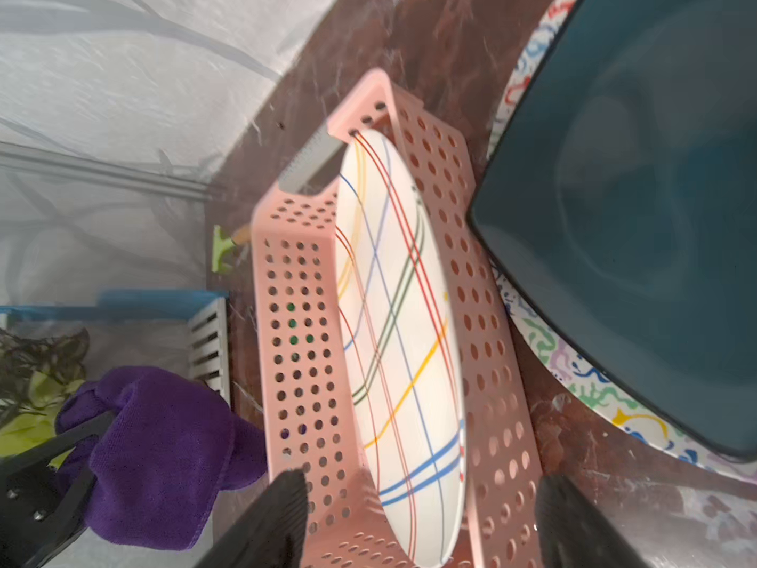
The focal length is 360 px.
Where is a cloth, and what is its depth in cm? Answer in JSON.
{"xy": [177, 451], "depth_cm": 27.6}
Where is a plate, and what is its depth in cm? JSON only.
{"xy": [391, 280], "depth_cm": 21.7}
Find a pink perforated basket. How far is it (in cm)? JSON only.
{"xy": [369, 547], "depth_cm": 28.7}
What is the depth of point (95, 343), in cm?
64.1
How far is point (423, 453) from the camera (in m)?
0.20
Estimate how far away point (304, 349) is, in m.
0.34
